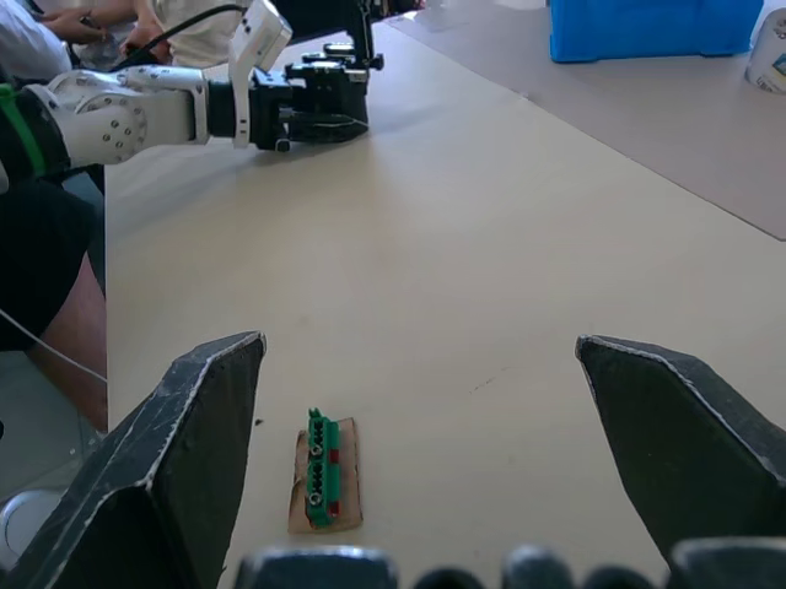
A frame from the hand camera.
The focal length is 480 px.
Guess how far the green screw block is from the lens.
0.194 meters
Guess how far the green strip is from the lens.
0.314 meters
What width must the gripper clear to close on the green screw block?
0.013 meters
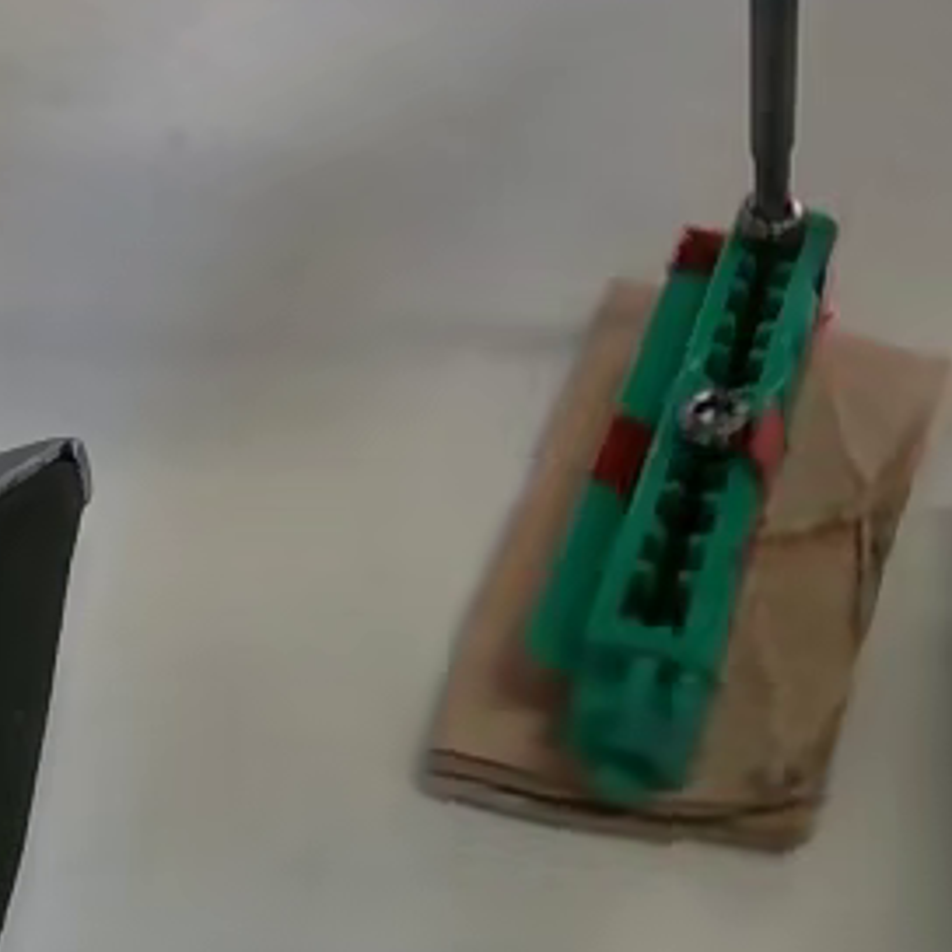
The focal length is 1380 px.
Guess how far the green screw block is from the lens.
0.101 meters
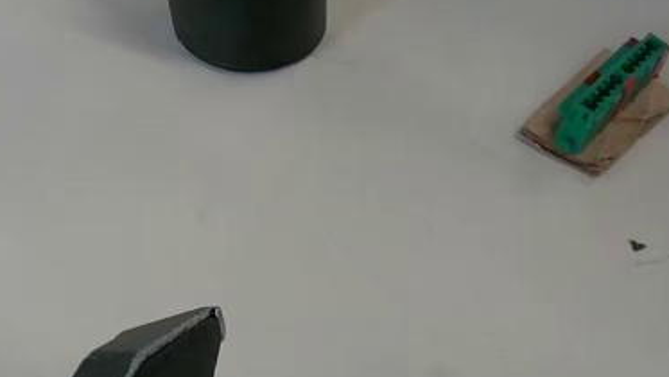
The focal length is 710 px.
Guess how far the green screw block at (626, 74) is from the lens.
0.217 meters
